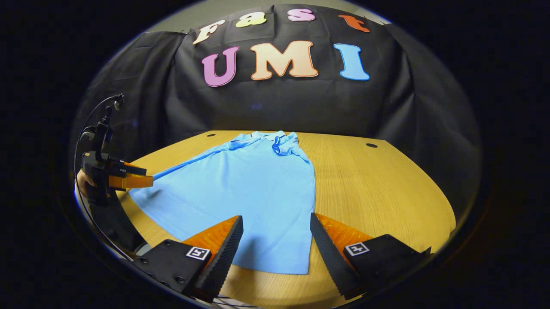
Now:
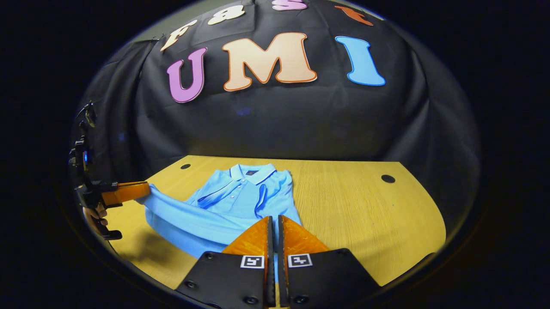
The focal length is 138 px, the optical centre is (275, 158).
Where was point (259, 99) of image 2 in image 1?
[276, 87]
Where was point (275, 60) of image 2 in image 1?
[289, 61]
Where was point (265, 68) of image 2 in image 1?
[282, 65]
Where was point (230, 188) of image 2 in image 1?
[251, 141]
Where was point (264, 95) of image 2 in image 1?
[280, 84]
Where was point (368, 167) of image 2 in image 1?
[359, 140]
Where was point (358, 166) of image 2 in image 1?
[348, 138]
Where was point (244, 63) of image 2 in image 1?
[267, 61]
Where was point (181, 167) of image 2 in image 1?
[207, 135]
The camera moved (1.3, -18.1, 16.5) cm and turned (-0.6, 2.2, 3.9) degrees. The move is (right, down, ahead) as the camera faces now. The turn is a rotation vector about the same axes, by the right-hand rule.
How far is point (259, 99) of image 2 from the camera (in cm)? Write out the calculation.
Same point in image 1: (276, 87)
Lens distortion: too large to triangulate
Depth by eye ≈ 47.4 cm
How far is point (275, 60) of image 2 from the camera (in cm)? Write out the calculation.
Same point in image 1: (289, 61)
Lens distortion: too large to triangulate
Depth by eye ≈ 38.9 cm
